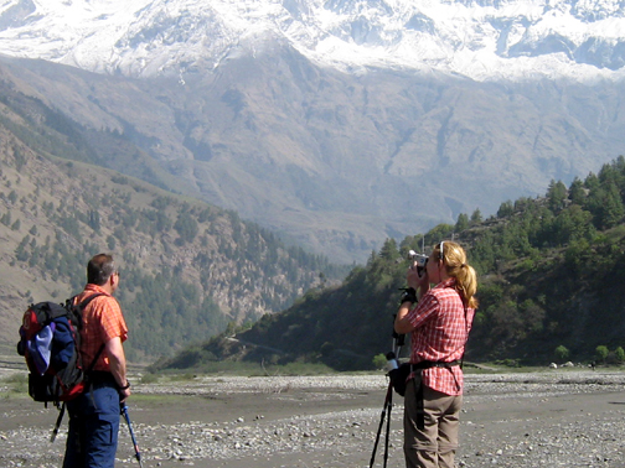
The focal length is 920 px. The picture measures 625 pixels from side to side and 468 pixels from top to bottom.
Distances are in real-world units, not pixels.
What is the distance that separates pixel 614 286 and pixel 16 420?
59.1 m

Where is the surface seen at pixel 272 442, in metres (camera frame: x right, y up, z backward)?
(-0.91, -4.73, -20.98)

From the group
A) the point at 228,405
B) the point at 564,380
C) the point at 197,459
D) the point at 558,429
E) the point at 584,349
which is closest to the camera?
the point at 197,459

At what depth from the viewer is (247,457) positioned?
18.6 m

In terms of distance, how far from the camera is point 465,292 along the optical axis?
10.1m

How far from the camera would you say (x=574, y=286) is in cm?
7924

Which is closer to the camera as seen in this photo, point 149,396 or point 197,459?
point 197,459

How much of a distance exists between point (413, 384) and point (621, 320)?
66604mm

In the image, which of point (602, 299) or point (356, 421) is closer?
point (356, 421)

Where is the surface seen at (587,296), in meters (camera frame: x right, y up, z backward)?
(23.24, -5.29, -77.45)

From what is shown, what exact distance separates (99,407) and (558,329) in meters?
69.3

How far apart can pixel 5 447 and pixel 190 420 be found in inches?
332

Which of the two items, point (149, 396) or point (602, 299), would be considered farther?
point (602, 299)

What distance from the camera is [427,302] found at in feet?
32.7

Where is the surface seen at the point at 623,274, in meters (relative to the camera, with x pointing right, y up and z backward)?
(26.04, -3.38, -76.64)

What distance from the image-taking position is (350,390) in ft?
148

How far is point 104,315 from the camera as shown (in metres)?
10.7

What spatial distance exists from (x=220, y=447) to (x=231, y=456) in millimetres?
1490

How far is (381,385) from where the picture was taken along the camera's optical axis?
46.7m

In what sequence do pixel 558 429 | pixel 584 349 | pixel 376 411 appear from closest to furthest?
pixel 558 429 → pixel 376 411 → pixel 584 349

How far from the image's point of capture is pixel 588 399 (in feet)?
110

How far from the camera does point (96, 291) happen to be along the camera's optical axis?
11.0 metres

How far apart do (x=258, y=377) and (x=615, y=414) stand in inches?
1778
